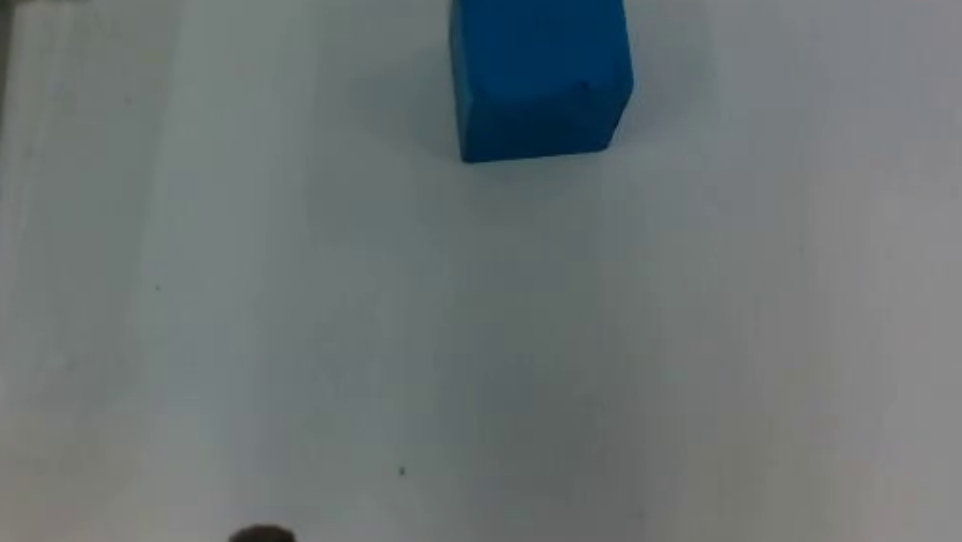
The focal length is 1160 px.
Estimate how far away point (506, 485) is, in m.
0.359
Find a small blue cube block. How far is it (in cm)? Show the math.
Location: (544, 81)
Opposite edges: (454, 59), (628, 43)
Span in pixels = √((628 − 454)² + (59 − 43)²) = 175 px
Real span ≈ 5.2 cm
Depth = focal length × real span ÷ span in pixels = 1160 × 5.2 ÷ 175 = 34.5 cm
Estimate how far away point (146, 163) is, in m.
0.399
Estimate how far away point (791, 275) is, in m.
0.374
